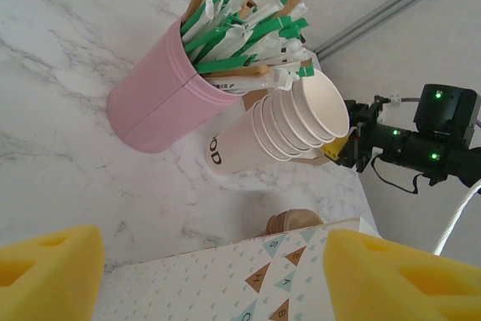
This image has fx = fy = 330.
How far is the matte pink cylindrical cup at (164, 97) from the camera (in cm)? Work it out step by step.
Real size ≈ 9.6 cm
Endpoints: (136, 64), (192, 130)
Apparent size = √((192 - 136)² + (130 - 64)²) = 87 px
Depth = focal length × real size / apparent size = 330 × 9.6 / 87 = 36.4 cm
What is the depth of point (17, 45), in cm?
36.1
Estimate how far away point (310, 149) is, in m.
0.396
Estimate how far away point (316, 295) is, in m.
0.134
